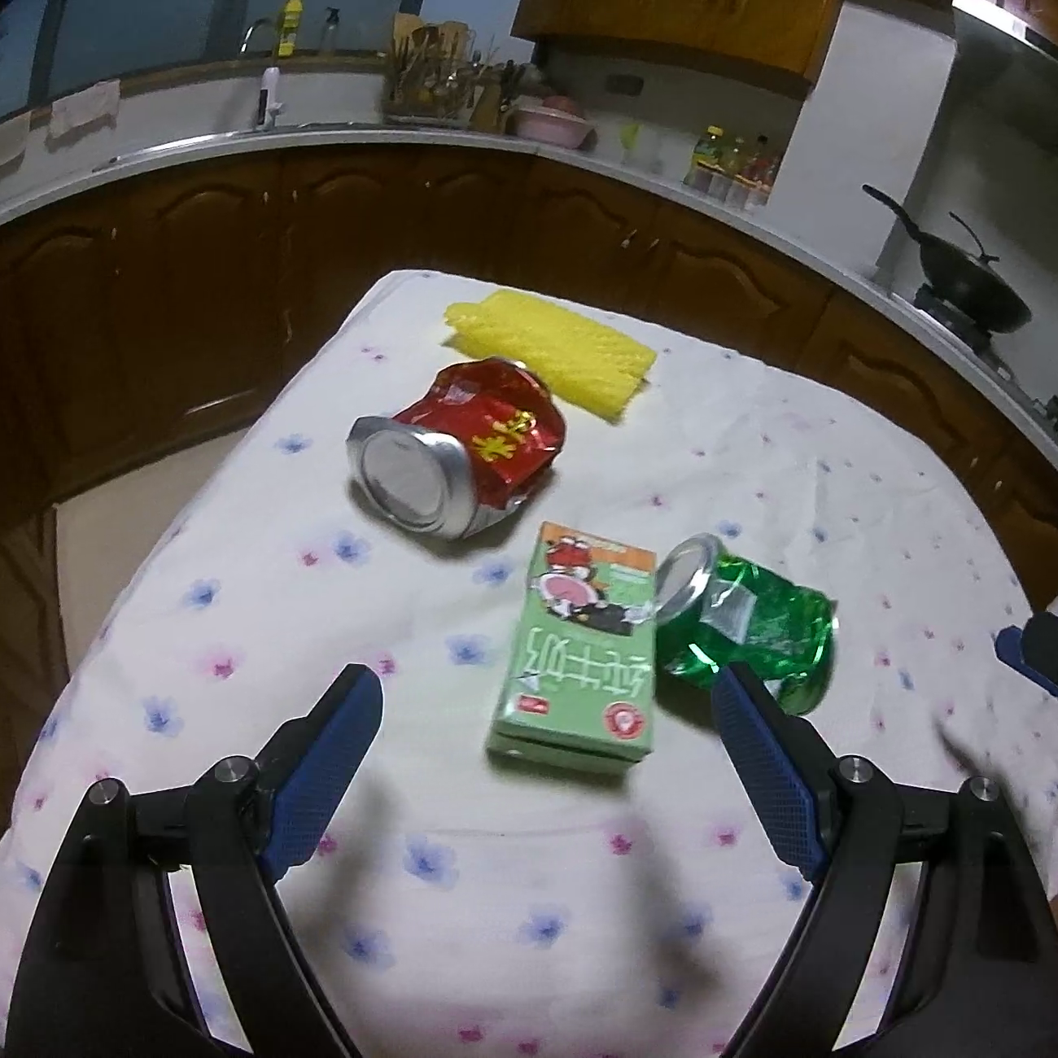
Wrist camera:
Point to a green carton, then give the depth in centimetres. [579, 650], 16.1 cm
